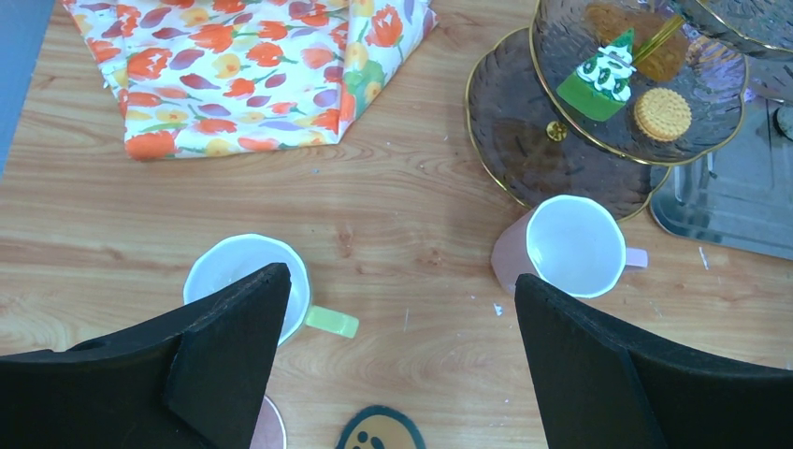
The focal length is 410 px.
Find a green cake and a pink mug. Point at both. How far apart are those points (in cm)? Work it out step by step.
Green cake: at (596, 89), depth ≈ 31.2 cm
Pink mug: at (563, 245), depth ≈ 35.8 cm
Offset across the image ≈ 12.4 cm
Depth offset = 35.8 - 31.2 = 4.6 cm
Total distance = sqrt(offset across the image^2 + depth offset^2) = sqrt(12.4^2 + 4.6^2) = 13.2 cm
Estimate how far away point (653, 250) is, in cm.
44.7
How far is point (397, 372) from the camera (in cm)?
37.9
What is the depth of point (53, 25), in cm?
41.5
